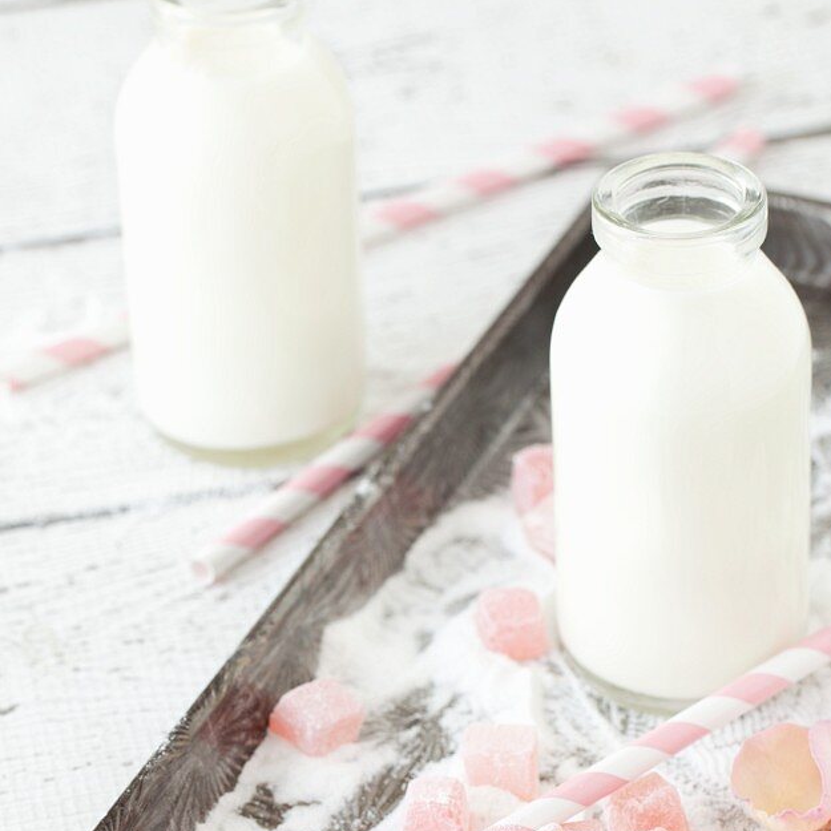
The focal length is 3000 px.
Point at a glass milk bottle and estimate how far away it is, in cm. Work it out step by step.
Pixel: (680, 434)
Opposite edges: (680, 697), (684, 153)
Apparent span = √((684 - 680)² + (697 - 153)²) = 544 px
Real span ≈ 11.0 cm
Distance from the camera = focal length · real span / apparent span = 3000 · 11.0 / 544 = 60.7 cm
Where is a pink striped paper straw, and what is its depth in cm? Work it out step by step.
Pixel: (353, 454)
Opposite edges: (200, 576), (757, 133)
Apparent span = √((757 - 200)² + (576 - 133)²) = 712 px
Real span ≈ 16.6 cm
Distance from the camera = focal length · real span / apparent span = 3000 · 16.6 / 712 = 69.9 cm
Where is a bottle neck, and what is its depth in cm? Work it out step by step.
Pixel: (681, 220)
Opposite edges: (593, 214), (767, 225)
Apparent span = √((767 - 593)² + (225 - 214)²) = 174 px
Real span ≈ 3.5 cm
Distance from the camera = focal length · real span / apparent span = 3000 · 3.5 / 174 = 60.3 cm
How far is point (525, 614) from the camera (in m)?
0.650
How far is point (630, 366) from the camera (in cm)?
59.4
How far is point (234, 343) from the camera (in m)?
0.689
